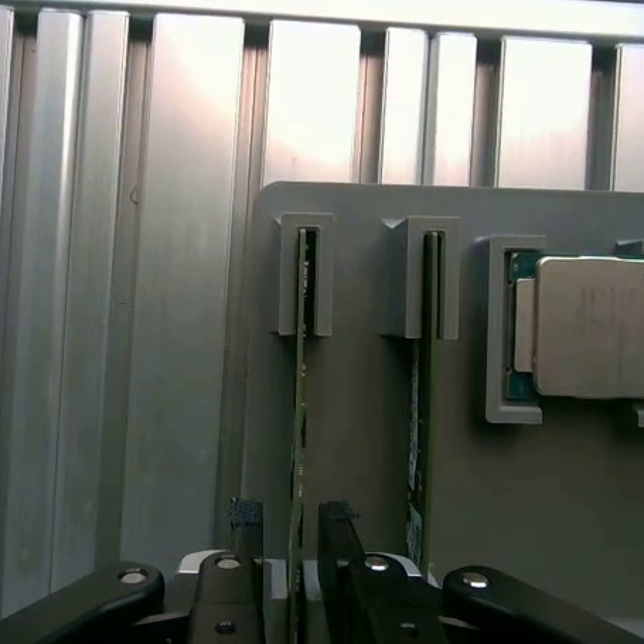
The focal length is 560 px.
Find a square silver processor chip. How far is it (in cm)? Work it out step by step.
Position in the image: (596, 303)
Opposite edges: (595, 398), (599, 258)
Apparent size = √((599 - 595)² + (398 - 258)²) = 140 px
True size ≈ 4.3 cm
Depth = focal length × true size / apparent size = 560 × 4.3 / 140 = 17.2 cm
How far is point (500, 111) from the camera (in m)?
0.19
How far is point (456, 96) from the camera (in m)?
0.19
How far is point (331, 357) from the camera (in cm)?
18.1
